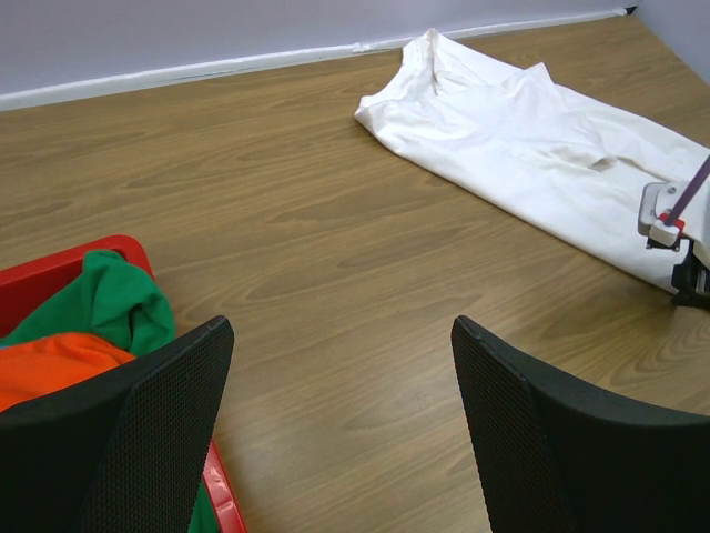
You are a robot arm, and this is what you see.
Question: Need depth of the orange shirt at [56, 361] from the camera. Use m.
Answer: 0.270 m

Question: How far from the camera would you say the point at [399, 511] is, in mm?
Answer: 343 mm

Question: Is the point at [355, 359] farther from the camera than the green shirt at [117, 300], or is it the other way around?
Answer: the point at [355, 359]

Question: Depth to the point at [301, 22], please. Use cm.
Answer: 56.6 cm

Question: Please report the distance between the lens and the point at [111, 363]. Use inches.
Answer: 10.9 in

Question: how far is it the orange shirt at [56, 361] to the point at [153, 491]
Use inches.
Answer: 9.0 in

